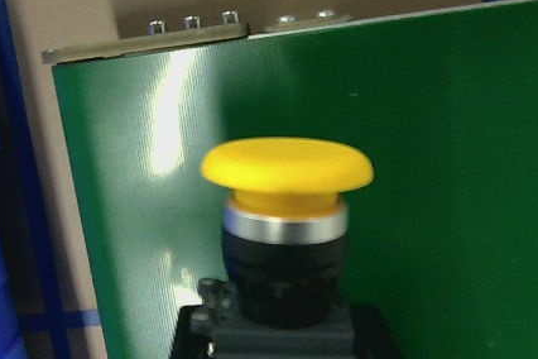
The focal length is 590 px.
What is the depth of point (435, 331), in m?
0.233
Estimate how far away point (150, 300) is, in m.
0.240
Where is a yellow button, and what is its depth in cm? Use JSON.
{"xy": [277, 176], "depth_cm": 13.5}
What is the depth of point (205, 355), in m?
0.130
